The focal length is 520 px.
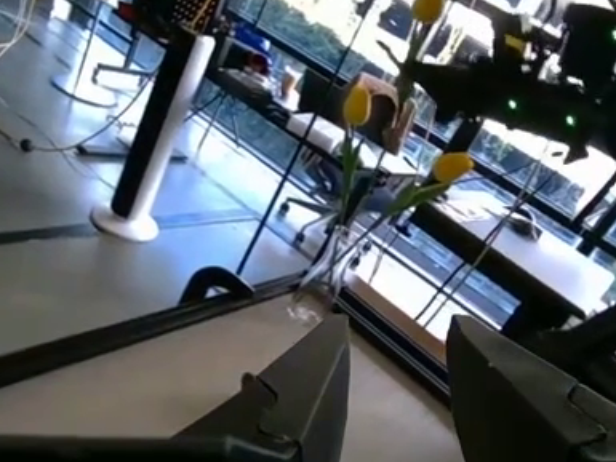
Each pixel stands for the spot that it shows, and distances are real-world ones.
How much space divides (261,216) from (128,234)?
999mm

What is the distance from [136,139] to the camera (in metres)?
2.227

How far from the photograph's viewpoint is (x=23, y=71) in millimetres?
3375

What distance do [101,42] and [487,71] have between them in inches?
168.57

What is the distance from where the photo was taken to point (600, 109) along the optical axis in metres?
0.492

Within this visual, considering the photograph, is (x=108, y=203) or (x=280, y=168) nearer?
(x=108, y=203)

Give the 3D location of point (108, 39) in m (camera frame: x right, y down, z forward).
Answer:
(-1.542, -1.484, 4.158)

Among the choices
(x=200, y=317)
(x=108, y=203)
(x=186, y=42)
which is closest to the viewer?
(x=200, y=317)

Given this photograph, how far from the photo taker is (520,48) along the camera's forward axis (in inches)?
19.78

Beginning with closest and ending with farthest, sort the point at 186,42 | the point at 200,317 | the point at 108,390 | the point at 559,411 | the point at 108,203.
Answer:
the point at 559,411 → the point at 108,390 → the point at 200,317 → the point at 186,42 → the point at 108,203

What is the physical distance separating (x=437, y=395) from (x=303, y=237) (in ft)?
7.668

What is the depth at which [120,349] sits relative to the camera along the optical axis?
52.8cm

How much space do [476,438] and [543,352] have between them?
66.5cm

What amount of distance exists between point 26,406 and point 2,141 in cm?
247.5

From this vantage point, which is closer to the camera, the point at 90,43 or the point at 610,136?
the point at 610,136

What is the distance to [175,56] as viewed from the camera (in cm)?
205.7

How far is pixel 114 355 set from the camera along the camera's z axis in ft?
1.694

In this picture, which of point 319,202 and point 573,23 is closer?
point 573,23

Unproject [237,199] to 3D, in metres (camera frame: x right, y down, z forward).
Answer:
(-0.429, -0.195, 3.249)

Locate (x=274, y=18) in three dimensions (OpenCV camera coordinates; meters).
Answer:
(-0.225, -1.458, 3.634)

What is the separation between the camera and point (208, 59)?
2.143 metres

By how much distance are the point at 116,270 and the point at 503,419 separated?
7.003 feet

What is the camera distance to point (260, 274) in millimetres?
2545
